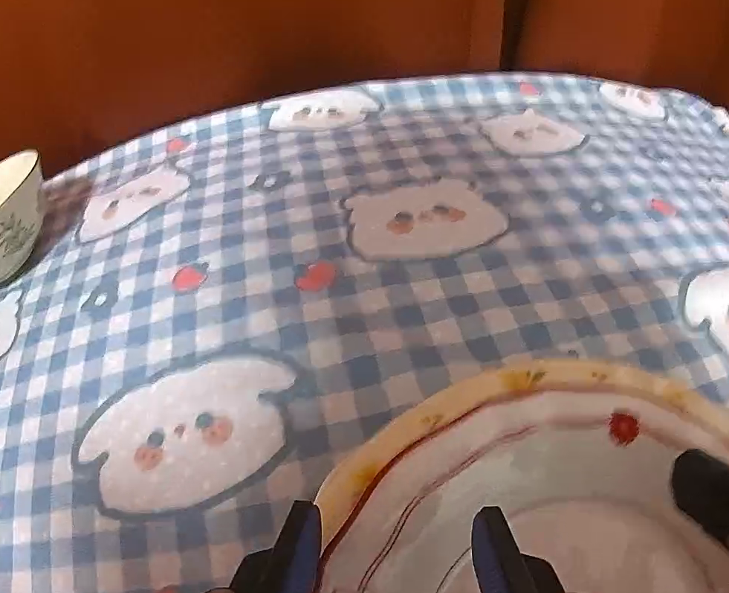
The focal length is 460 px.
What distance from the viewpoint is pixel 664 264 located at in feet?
0.832

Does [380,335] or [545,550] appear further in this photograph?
[380,335]

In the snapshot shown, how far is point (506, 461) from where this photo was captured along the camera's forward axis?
130 millimetres

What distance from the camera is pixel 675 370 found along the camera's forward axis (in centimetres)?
20.0

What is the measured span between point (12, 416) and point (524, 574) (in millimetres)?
275

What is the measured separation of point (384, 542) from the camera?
11.2 centimetres

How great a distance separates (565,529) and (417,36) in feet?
1.389

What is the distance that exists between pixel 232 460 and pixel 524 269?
7.25 inches

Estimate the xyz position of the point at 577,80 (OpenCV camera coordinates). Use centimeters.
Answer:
(21.9, -24.7, 42.0)

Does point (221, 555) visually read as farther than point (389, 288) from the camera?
No

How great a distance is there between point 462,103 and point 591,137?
12.2 centimetres

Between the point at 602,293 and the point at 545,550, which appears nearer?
the point at 545,550

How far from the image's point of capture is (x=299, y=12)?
0.355 metres

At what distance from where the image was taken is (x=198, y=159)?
36.1 centimetres

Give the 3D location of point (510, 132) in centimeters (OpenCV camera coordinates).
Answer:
(12.0, -14.7, 36.5)

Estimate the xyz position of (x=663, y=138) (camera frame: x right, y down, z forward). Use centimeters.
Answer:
(29.9, -18.2, 38.2)

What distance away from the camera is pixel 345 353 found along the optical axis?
21.6cm

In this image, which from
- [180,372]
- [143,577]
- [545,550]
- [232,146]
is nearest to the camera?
[545,550]

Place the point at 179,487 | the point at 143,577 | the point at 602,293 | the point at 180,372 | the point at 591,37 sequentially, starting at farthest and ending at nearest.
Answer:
the point at 591,37, the point at 602,293, the point at 180,372, the point at 179,487, the point at 143,577

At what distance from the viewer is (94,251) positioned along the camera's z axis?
0.294 metres

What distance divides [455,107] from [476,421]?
0.344 meters

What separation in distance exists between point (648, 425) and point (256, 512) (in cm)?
15.4

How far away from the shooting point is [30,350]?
0.238 m
